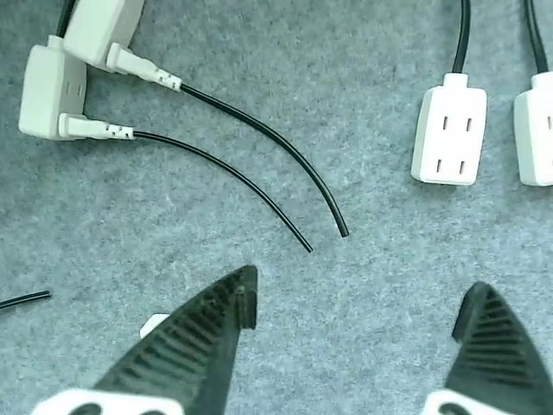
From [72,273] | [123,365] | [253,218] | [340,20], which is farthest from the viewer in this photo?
[72,273]

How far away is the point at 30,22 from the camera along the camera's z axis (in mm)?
233

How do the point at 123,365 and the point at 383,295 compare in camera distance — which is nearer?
the point at 123,365

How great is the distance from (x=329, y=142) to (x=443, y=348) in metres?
0.148

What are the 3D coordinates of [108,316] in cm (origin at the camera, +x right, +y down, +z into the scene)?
(-12.2, 7.4, 26.7)

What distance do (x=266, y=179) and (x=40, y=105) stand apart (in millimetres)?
130

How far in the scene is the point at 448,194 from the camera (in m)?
0.226

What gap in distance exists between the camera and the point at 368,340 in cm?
25.0

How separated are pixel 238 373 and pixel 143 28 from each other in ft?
0.741

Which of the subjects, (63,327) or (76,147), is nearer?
(76,147)

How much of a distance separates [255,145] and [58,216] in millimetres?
140

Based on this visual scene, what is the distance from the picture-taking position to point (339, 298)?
0.246 meters

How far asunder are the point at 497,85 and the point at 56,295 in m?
0.306

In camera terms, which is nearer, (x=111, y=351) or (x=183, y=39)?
(x=183, y=39)

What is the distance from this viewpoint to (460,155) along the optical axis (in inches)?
7.97

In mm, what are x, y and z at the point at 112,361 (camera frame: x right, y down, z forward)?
(-122, 108, 275)

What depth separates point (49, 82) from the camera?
0.210 metres

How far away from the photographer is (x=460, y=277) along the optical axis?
0.772 ft

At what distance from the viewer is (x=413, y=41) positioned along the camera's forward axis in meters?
0.212

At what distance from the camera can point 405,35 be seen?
21.2 centimetres

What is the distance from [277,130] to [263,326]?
12.6cm

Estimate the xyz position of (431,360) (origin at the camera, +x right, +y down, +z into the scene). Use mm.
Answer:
(92, 96, 248)

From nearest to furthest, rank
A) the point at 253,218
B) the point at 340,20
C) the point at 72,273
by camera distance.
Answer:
the point at 340,20 < the point at 253,218 < the point at 72,273
